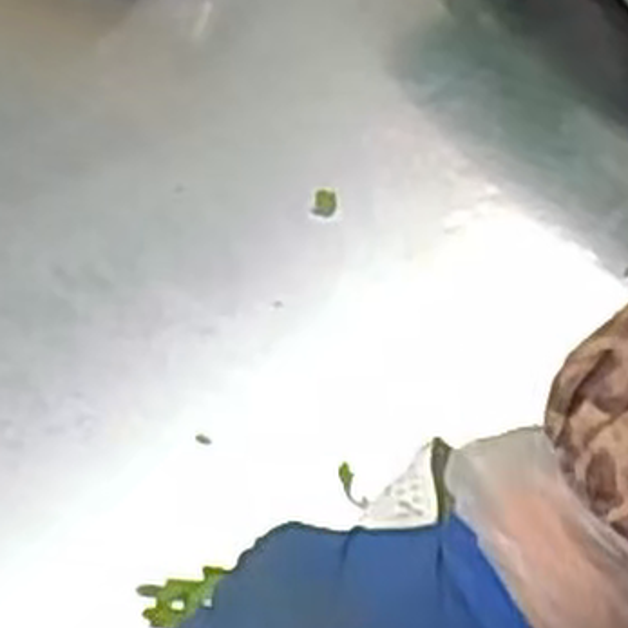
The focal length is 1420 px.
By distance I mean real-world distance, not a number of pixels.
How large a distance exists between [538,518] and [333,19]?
1.238 feet

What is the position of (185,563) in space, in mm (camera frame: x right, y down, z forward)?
(-46, 89, 517)

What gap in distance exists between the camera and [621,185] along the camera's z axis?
0.614m

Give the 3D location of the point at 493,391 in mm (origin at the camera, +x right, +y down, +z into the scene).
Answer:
(70, 30, 563)

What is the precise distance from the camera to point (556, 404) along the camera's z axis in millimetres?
385

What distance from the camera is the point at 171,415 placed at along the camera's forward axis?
552mm

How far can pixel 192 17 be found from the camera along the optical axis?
0.684m

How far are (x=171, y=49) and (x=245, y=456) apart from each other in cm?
22.6

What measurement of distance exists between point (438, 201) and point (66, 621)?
23.3cm

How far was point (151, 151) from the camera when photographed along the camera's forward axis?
0.623 meters

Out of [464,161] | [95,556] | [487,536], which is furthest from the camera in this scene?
[464,161]

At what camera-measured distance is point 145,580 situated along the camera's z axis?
515 mm

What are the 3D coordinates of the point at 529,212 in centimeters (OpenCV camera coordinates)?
(9.2, -4.4, 61.0)

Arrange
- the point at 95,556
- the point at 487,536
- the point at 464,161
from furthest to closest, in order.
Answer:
1. the point at 464,161
2. the point at 95,556
3. the point at 487,536

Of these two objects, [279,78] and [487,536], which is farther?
[279,78]

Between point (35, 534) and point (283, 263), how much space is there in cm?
14.9

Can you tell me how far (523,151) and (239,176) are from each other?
0.414ft

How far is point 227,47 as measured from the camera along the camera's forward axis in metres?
0.668

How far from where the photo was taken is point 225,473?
0.538 metres

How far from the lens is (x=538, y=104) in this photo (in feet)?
2.109

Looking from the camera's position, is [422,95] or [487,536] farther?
[422,95]

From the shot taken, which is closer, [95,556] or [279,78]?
[95,556]

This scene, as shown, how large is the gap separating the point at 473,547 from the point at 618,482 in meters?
0.040
